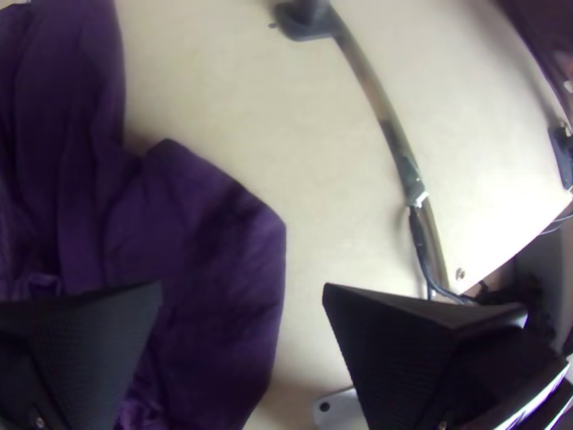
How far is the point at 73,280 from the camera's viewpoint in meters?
0.142

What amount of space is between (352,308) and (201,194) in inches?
4.48

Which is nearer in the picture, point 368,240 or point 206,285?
point 206,285

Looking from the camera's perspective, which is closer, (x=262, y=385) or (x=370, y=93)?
(x=262, y=385)

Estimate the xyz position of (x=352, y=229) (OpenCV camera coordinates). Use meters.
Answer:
(0.045, 0.010, 0.181)

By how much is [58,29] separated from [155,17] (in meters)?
0.108

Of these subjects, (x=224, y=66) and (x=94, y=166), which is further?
(x=224, y=66)

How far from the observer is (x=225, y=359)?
15.8cm

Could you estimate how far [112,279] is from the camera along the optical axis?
0.501ft

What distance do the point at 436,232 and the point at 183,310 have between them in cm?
18.5

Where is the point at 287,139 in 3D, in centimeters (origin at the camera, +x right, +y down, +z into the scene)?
(0.2, -5.1, 18.2)

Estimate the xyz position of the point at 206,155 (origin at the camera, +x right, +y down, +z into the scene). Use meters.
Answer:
(-0.053, -0.040, 0.176)

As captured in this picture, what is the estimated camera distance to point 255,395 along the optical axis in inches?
6.34

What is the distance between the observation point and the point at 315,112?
185 mm

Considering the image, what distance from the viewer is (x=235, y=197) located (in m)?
0.163

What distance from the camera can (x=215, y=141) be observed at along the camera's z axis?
6.99 inches

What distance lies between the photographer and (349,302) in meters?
0.089

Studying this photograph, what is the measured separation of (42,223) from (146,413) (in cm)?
17.1

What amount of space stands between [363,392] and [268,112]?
0.172 m

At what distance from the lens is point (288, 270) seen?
0.176 m

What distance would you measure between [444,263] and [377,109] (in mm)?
124
